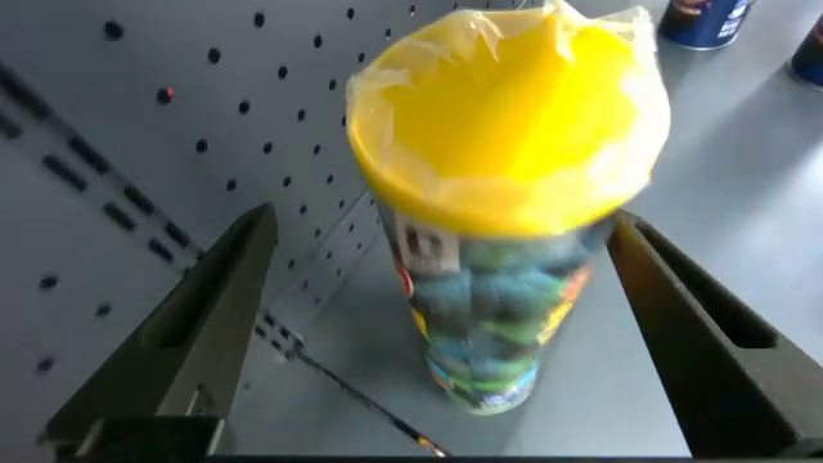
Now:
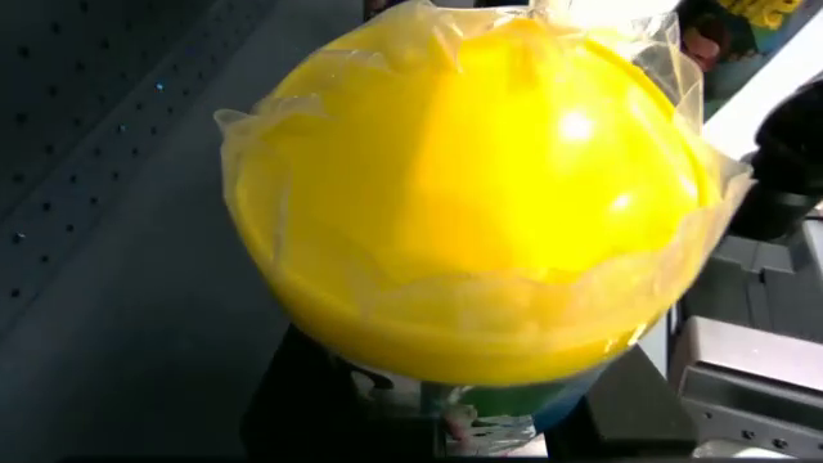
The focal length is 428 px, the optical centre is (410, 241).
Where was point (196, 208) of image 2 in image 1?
hidden
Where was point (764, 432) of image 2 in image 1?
out of view
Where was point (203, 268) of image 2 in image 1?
hidden
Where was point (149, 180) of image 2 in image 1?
hidden
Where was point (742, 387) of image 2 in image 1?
out of view
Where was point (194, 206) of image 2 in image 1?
hidden
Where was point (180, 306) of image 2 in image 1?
hidden
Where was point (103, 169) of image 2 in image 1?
hidden
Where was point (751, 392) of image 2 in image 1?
out of view
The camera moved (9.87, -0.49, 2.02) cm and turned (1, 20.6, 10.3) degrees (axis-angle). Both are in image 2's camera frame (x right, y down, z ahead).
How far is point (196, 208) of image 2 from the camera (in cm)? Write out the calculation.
Match in image 1: hidden, so can't triangulate
Depth ≈ 31.5 cm
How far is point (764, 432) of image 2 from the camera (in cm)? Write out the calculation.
Match in image 1: out of view, so can't triangulate
Depth ≈ 40.1 cm
